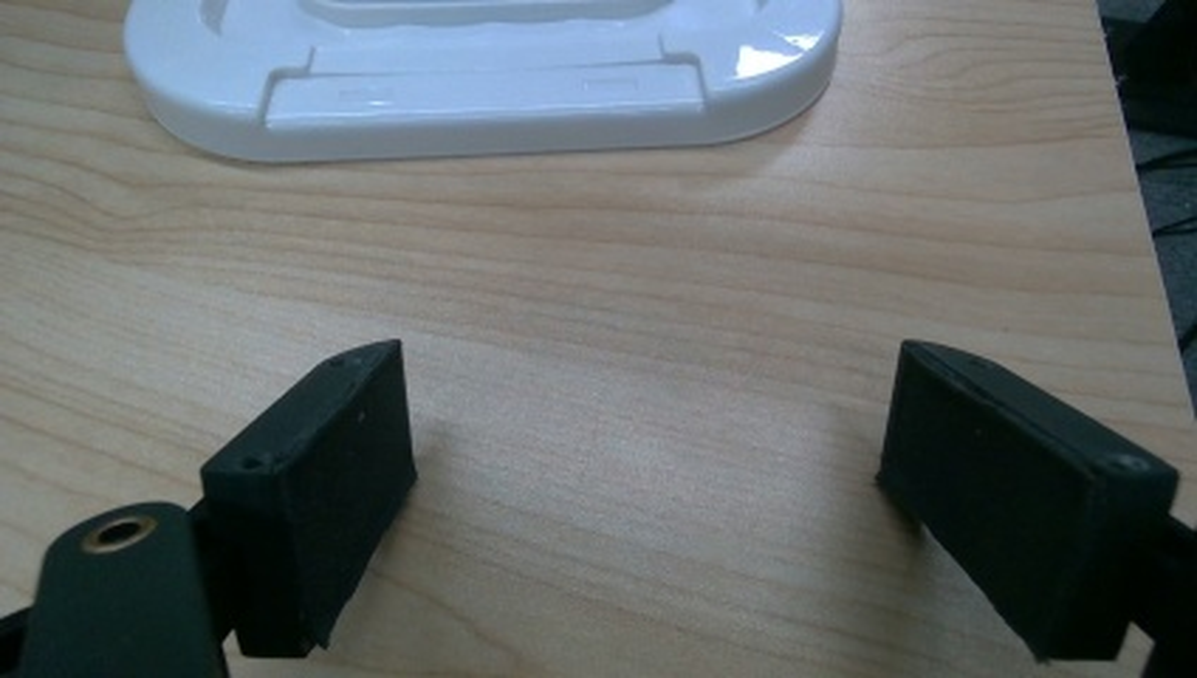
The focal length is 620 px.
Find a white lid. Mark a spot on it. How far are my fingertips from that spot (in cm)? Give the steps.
Where the fingertips would meet: pixel (645, 374), depth: about 11.2 cm
White lid: pixel (283, 80), depth: about 13.2 cm
Forward = object depth - fingertip depth = 13.2 - 11.2 = 2.0 cm
Right of the fingertips: about -7.6 cm
Down from the fingertips: about -6.2 cm
Straight-line distance = sqrt(forward^2 + right^2 + down^2) = sqrt(2.0^2 + (-7.6)^2 + (-6.2)^2) = 10.0 cm
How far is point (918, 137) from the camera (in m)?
0.14
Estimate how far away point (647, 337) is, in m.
0.11
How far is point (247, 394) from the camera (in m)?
0.11
